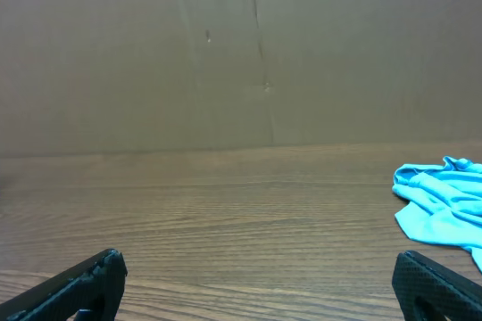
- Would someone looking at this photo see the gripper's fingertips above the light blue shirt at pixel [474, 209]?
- no
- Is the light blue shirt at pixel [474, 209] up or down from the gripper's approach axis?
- down
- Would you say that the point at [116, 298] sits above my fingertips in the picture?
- no
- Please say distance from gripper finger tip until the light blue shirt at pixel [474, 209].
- roughly 36.6cm
